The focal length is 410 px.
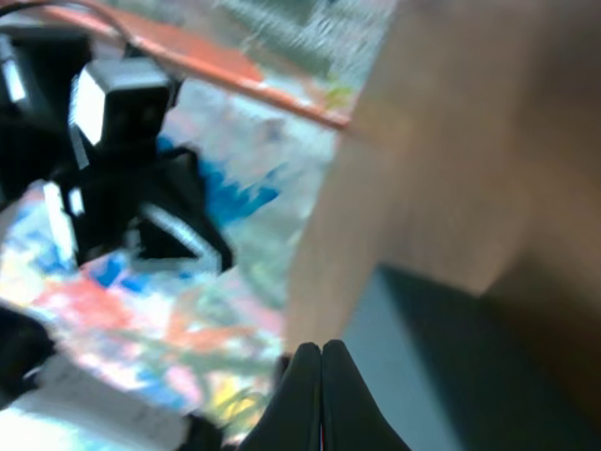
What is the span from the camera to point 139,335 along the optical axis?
1.182 metres

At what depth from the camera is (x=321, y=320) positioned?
0.651m

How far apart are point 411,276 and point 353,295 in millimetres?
275

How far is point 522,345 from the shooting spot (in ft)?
0.750

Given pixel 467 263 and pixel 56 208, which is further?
pixel 467 263

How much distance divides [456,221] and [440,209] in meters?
0.035

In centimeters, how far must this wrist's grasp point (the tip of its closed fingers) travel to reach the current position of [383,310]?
14.8

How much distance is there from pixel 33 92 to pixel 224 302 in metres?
0.925

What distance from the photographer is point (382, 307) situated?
238 millimetres

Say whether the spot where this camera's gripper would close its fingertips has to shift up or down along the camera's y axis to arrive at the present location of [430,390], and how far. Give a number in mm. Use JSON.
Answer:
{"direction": "down", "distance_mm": 35}

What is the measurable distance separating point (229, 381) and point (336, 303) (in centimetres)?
83.3

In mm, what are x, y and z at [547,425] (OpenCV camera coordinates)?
(105, 85, 167)

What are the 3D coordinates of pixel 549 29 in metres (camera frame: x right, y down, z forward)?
(0.183, -0.144, 0.289)

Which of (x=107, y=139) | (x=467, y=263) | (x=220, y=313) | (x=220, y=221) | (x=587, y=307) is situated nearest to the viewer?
(x=587, y=307)

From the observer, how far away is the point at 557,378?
0.656 ft

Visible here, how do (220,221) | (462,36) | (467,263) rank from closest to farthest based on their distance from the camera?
(467,263)
(462,36)
(220,221)

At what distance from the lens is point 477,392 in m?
0.171

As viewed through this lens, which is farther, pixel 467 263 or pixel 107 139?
pixel 467 263

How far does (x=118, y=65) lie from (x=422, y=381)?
0.227 metres

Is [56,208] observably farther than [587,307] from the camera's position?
Yes

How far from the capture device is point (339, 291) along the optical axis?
23.55 inches

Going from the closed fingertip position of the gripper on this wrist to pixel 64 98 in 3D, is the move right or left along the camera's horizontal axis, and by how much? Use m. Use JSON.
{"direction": "left", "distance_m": 0.164}

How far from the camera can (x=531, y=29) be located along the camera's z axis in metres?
0.311

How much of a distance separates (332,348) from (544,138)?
0.249 m

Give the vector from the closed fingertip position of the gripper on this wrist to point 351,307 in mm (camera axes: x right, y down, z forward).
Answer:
(63, 73, 435)

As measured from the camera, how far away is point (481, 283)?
11.10 inches

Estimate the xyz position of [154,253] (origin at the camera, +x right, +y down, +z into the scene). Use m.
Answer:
(-0.093, 0.018, 0.265)
